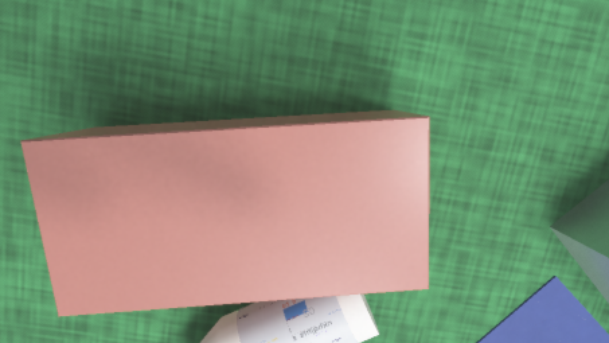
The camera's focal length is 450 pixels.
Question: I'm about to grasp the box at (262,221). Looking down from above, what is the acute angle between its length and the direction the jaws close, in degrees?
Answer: 3°

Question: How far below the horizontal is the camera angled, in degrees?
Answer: 80°

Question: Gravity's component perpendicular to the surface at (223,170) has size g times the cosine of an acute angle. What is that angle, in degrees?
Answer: 0°

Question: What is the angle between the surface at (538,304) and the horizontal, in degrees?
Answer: 0°

